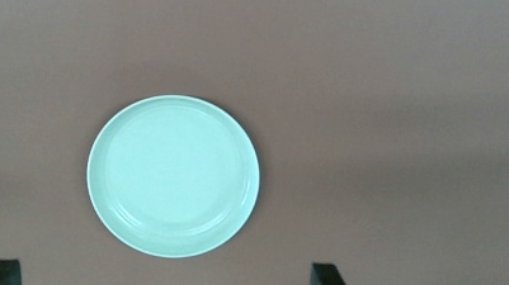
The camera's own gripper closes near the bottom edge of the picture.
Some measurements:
Estimate the straight-line distance from the gripper tips to the green plate at pixel (171, 176).
0.422m
